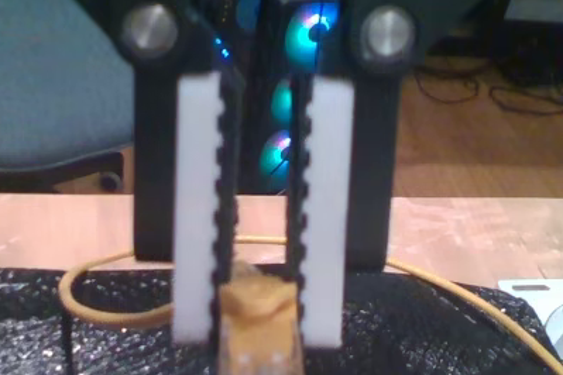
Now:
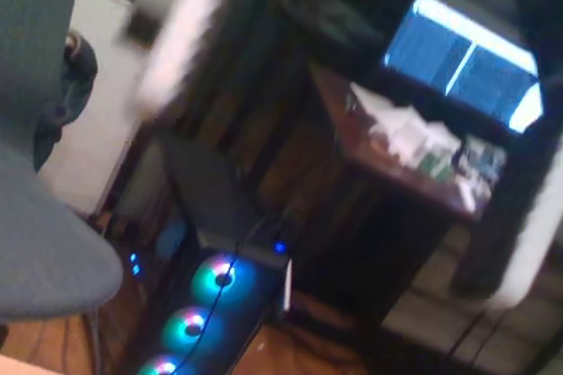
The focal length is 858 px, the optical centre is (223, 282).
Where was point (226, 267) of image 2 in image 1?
[316, 16]
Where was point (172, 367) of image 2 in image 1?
[290, 141]
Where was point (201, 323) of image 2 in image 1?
hidden
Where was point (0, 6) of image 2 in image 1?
out of view
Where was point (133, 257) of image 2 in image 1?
[218, 41]
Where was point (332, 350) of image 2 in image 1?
[457, 64]
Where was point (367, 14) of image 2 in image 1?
out of view
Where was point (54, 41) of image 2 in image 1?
out of view
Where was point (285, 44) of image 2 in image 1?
out of view
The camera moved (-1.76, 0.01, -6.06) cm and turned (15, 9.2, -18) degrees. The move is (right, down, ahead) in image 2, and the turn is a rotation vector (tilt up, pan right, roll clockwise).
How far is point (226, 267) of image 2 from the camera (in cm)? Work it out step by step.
Same point in image 1: (316, 16)
Lens distortion: small
Without the rotation = (316, 16) rotated by (-15, -9.2, 18) degrees = (218, 265)
Shift in x = 218 - 226 = -8 px, too small to triangulate
Depth by eye ~ 160.3 cm
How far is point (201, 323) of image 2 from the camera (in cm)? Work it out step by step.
Same point in image 1: hidden, so can't triangulate
Depth by eye ~ 166.8 cm
